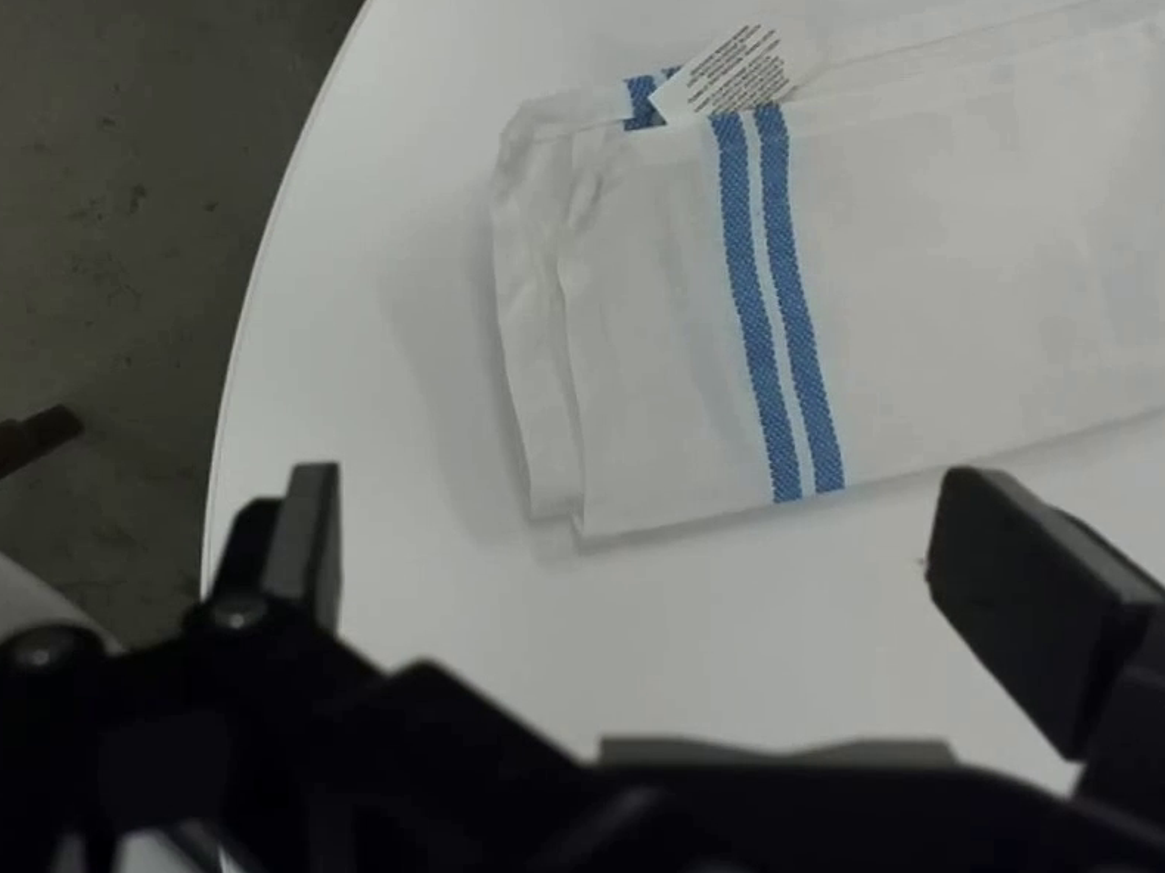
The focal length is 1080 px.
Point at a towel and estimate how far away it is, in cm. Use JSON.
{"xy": [876, 279], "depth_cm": 37.8}
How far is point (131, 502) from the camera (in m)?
1.126
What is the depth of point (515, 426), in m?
0.381
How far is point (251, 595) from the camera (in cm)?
11.8
